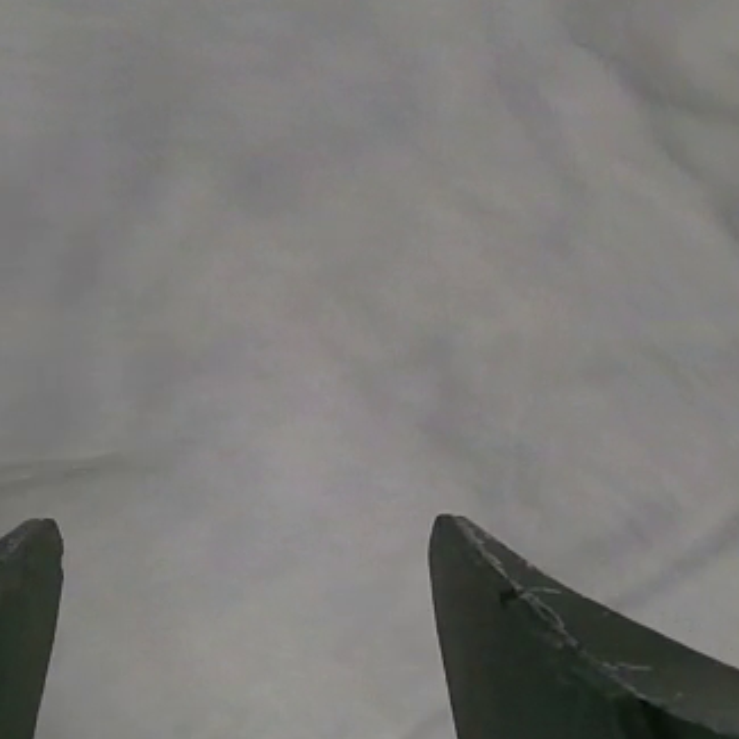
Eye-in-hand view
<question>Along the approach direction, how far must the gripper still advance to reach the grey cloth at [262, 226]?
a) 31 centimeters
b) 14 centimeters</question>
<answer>b</answer>
